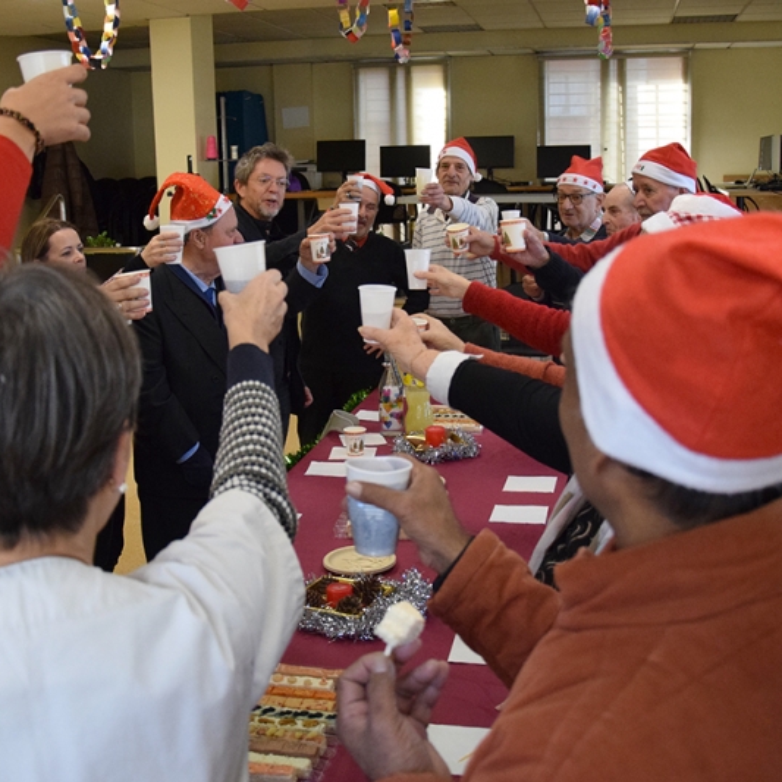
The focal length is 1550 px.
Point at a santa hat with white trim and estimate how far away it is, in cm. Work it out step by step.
Location: (189, 203)
Endpoints: (150, 204), (229, 200)
Apparent span = sqrt((229 - 150)**2 + (204 - 200)**2) = 79 px
Physical span ~ 23.6 cm
Depth = focal length * physical span / apparent span = 1550 * 23.6 / 79 = 463.0 cm
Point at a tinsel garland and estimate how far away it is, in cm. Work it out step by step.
Location: (370, 612)
Endpoints: (307, 631), (430, 586)
Apparent span = sqrt((430 - 307)**2 + (631 - 586)**2) = 131 px
Physical span ~ 29.0 cm
Depth = focal length * physical span / apparent span = 1550 * 29.0 / 131 = 343.1 cm
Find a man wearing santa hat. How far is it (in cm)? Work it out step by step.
Location: (189, 364)
Endpoints: (151, 558), (210, 185)
Apparent span = sqrt((210 - 151)**2 + (558 - 185)**2) = 378 px
Physical span ~ 107.7 cm
Depth = focal length * physical span / apparent span = 1550 * 107.7 / 378 = 441.6 cm
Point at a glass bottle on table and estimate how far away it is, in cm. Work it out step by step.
Location: (391, 398)
Endpoints: (388, 352), (391, 436)
Apparent span = sqrt((391 - 388)**2 + (436 - 352)**2) = 84 px
Physical span ~ 26.8 cm
Depth = focal length * physical span / apparent span = 1550 * 26.8 / 84 = 494.5 cm
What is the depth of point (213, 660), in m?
2.46
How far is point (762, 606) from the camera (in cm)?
241.9
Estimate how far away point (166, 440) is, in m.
4.31
